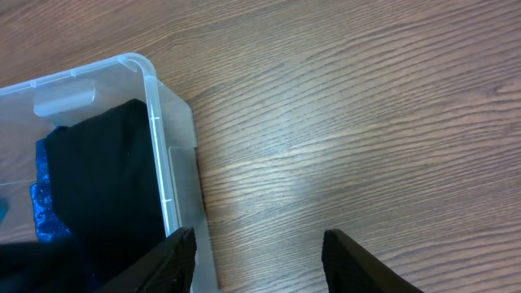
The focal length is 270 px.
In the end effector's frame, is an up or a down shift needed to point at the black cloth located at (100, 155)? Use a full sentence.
In gripper coordinates, pointing straight at the black cloth located at (100, 155) requires the gripper to move down.

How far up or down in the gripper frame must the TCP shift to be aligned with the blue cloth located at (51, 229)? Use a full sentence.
The up/down offset of the blue cloth located at (51, 229) from the tool axis, in the tool frame, is 0.180 meters down.

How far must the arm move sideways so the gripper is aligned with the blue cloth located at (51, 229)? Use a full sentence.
The left/right gap between the gripper fingers and the blue cloth located at (51, 229) measures 0.282 meters left.

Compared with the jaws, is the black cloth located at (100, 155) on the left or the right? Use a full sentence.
Horizontally, the black cloth located at (100, 155) is offset from the gripper to the left.

